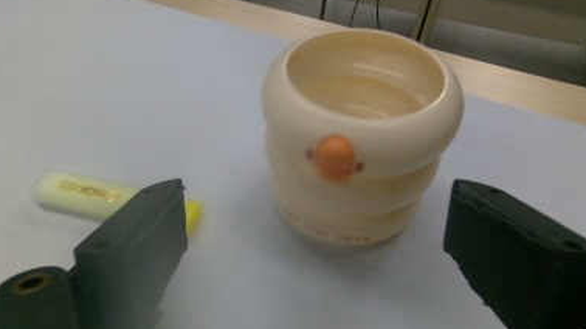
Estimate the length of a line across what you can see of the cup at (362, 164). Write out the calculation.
Real size ≈ 12.3 cm
Endpoints: (362, 30), (362, 244)
Size in pixels = 244 - 30 = 214 px
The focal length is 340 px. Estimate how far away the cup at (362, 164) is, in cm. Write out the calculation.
Distance from the camera = focal length · real size / size in pixels = 340 · 12.3 / 214 = 19.5 cm
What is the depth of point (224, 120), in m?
0.29
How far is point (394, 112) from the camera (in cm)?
19.2
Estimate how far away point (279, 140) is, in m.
0.17
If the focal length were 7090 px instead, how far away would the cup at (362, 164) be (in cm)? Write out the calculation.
Distance from the camera = focal length · real size / size in pixels = 7090 · 12.3 / 214 = 407.5 cm
